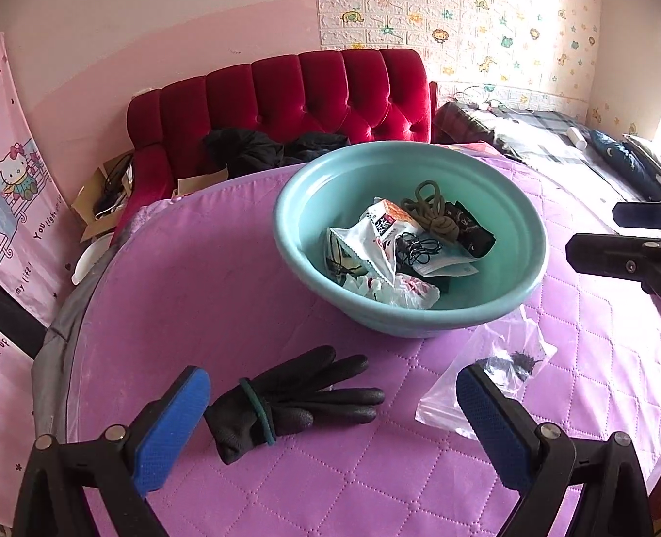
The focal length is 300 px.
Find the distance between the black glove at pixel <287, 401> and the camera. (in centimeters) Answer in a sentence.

From where the picture was taken, the black glove at pixel <287, 401> is about 21.6 centimeters away.

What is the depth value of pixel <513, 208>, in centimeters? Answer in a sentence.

Pixel <513, 208> sits 28.1 centimeters from the camera.

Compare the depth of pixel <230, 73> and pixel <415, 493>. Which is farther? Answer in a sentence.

Measured from the camera, the farther of pixel <230, 73> and pixel <415, 493> is pixel <230, 73>.

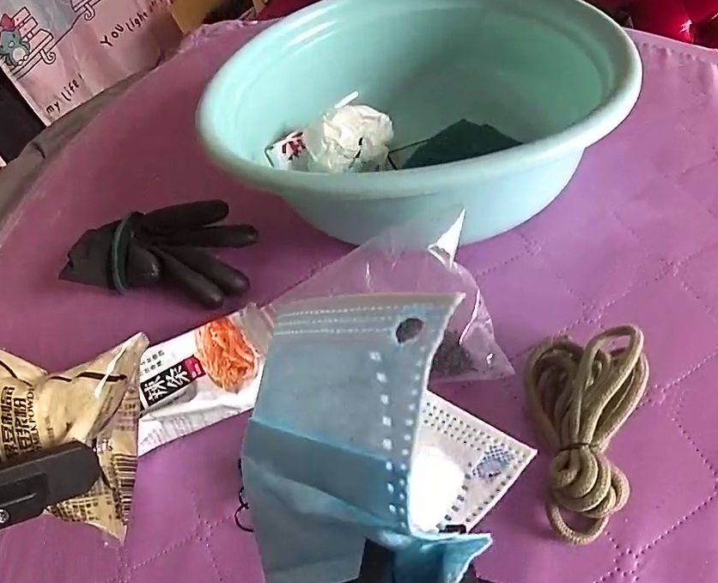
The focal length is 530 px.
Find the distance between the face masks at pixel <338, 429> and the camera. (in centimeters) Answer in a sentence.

From where the picture was taken, the face masks at pixel <338, 429> is about 10.1 centimeters away.

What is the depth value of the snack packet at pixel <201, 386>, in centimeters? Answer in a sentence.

The snack packet at pixel <201, 386> sits 27.8 centimeters from the camera.

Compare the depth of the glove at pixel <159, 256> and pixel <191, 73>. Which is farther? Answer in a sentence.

Measured from the camera, the farther of the glove at pixel <159, 256> and pixel <191, 73> is pixel <191, 73>.

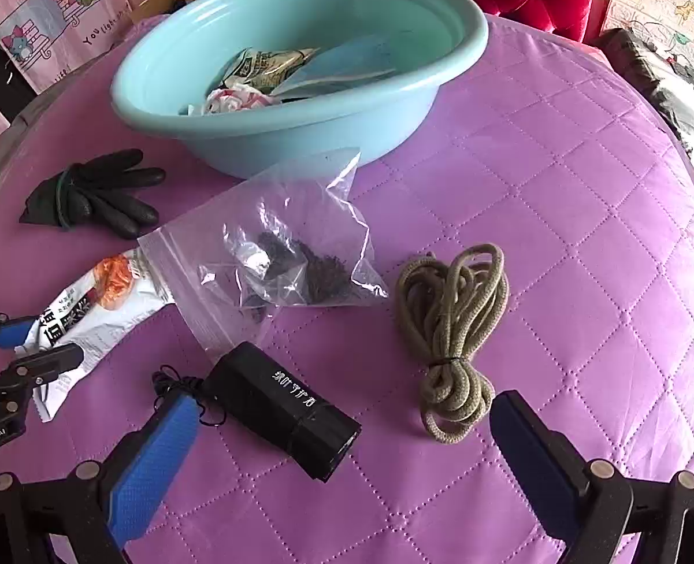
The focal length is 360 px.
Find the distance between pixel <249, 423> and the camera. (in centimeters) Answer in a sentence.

From where the picture was taken, pixel <249, 423> is about 16.0 centimeters away.

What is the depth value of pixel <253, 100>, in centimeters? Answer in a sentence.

Pixel <253, 100> sits 21.9 centimeters from the camera.

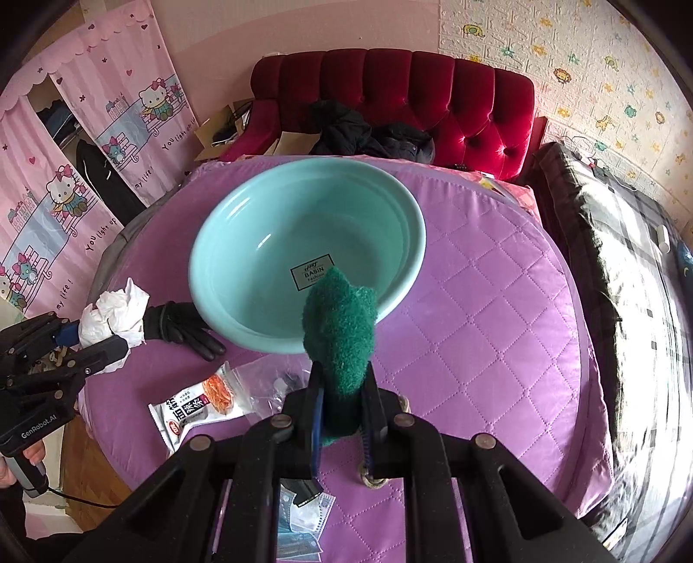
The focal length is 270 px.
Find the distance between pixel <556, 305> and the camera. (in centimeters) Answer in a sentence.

From where the picture was taken, pixel <556, 305> is about 28.0 centimeters away.

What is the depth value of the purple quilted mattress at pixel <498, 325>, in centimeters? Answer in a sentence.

The purple quilted mattress at pixel <498, 325> sits 28.6 centimeters from the camera.

